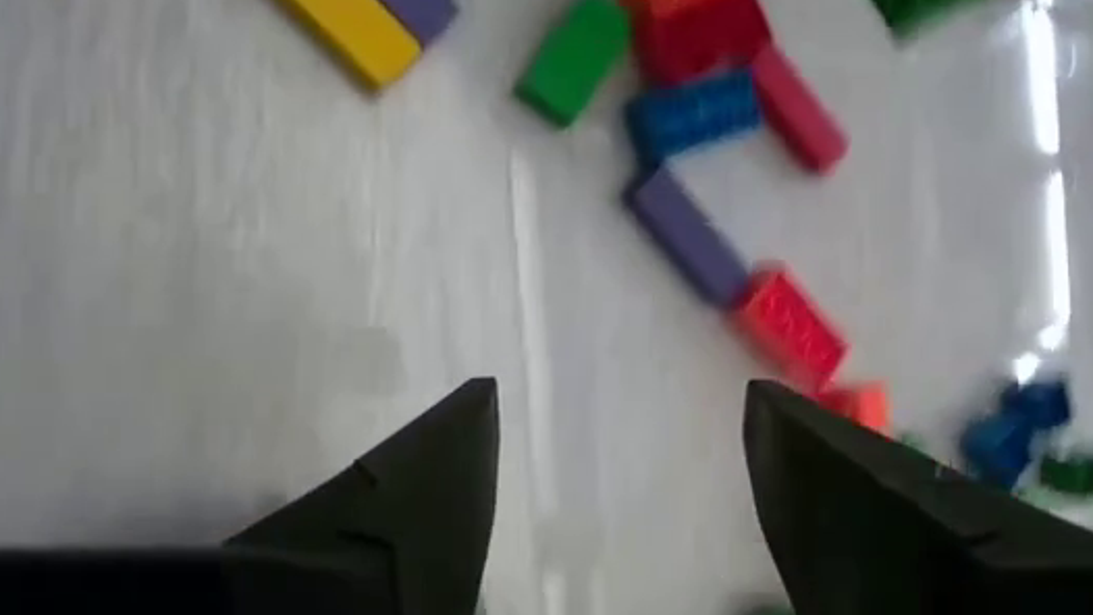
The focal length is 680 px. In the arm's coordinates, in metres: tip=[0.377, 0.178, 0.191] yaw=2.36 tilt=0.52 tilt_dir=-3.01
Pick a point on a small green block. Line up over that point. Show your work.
Small green block: at (574, 55)
Where the gripper would land: (426, 362)
Gap right in the picture ≈ 0.064 m
Gap up in the picture ≈ 0.141 m
Picture right, in the arm's axes = (cos(yaw), sin(yaw)) = (cos(2.36), sin(2.36)) = (-0.710, 0.704)
Picture up, in the arm's axes = (-sin(yaw), cos(yaw)) = (-0.704, -0.710)
Move = gap right * picture right + gap up * picture up = 0.064 * (-0.710, 0.704) + 0.141 * (-0.704, -0.710) = (-0.145, -0.055) m
Target = tip + move = (0.377, 0.178) + (-0.145, -0.055) = (0.232, 0.123) m
Distance to move = sqrt((-0.145)^2 + (-0.055)^2) = 0.155 m
Lined up before moving (within 0.02 m)? 0.155 >= 0.02, so no
